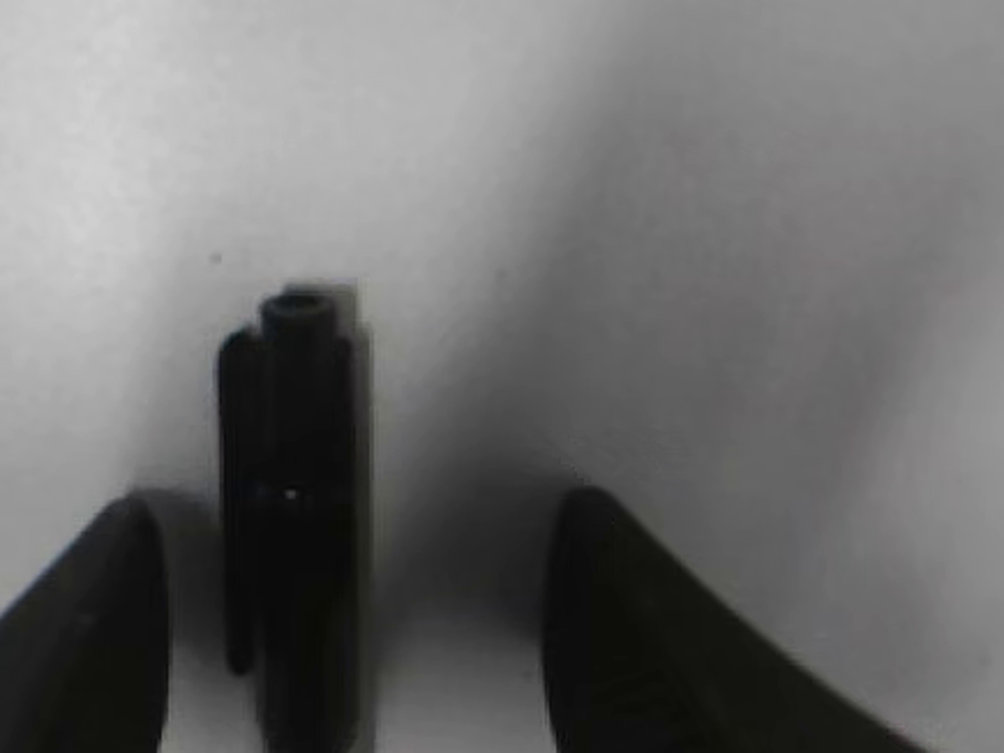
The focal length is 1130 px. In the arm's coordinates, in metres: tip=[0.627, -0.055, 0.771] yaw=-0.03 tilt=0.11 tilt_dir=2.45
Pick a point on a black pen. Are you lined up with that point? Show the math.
Black pen: pixel (285, 377)
Going straight down, the gripper lands at: (362, 582)
Offset right in the picture ≈ -0.006 m
Offset up in the picture ≈ 0.028 m
Picture right, in the arm's axes = (cos(yaw), sin(yaw)) = (cos(-0.03), sin(-0.03)) = (1.000, -0.030)
Picture up, in the arm's axes = (-sin(yaw), cos(yaw)) = (0.030, 1.000)
Move = offset right × picture right + offset up × picture up = -0.006 × (1.000, -0.030) + 0.028 × (0.030, 1.000) = (-0.005, 0.028) m
Goal = tip + move = (0.627, -0.055) + (-0.005, 0.028) = (0.622, -0.027) m
Length of the move = √((-0.005)² + 0.028²) = 0.028 m
Lined up (within 0.02 m)? 0.028 ≥ 0.02, so no
